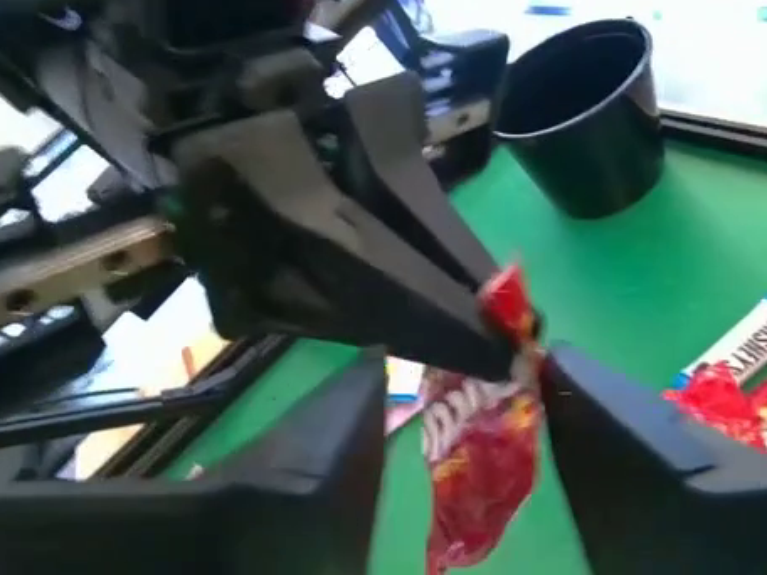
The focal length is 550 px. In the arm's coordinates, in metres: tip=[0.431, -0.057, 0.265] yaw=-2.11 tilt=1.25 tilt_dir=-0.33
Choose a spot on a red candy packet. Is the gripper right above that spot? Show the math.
Red candy packet: pixel (480, 416)
Where the gripper would land: (493, 389)
Offset right in the picture ≈ -0.006 m
Offset up in the picture ≈ -0.002 m
Picture right, in the arm's axes = (cos(yaw), sin(yaw)) = (cos(-2.11), sin(-2.11)) = (-0.513, -0.858)
Picture up, in the arm's axes = (-sin(yaw), cos(yaw)) = (0.858, -0.513)
Move = offset right × picture right + offset up × picture up = -0.006 × (-0.513, -0.858) + (-0.002) × (0.858, -0.513) = (0.001, 0.006) m
Goal = tip + move = (0.431, -0.057) + (0.001, 0.006) = (0.432, -0.051) m
Distance to move = √(0.001² + 0.006²) = 0.006 m
Lined up (within 0.02 m)? 0.006 < 0.02, so yes
